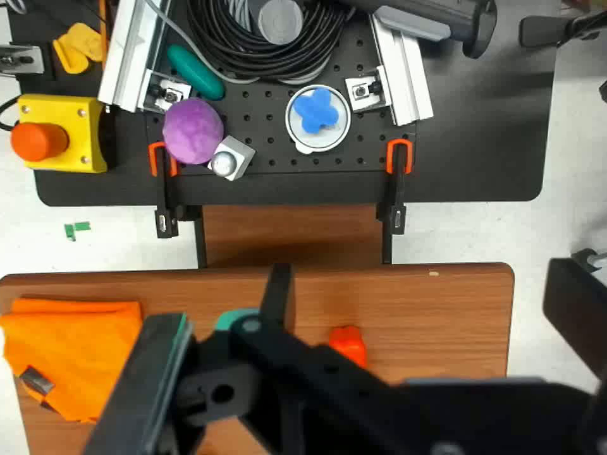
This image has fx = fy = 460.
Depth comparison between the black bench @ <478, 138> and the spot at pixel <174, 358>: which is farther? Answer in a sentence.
It would be the black bench @ <478, 138>.

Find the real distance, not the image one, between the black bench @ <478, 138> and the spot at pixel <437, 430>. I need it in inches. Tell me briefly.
Roughly 19.9in in a straight line.

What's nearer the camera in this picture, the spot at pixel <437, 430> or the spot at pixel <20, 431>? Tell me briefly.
Going with the spot at pixel <437, 430>.

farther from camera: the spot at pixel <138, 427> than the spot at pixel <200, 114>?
No

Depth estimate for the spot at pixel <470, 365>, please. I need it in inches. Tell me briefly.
Somewhere near 21.6in.

